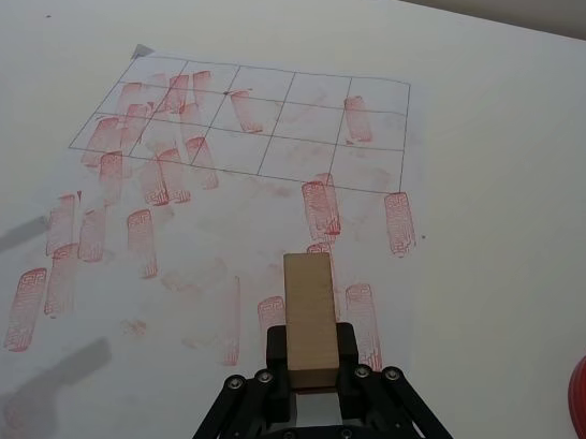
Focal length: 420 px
Planning a pinch grasp on the stamp: how wide is it? No need to be exact. Don't use digits.

nineteen millimetres

Give an estimate of the overall length of the stamp. No need to be exact. Don't use digits.

fifty-two millimetres

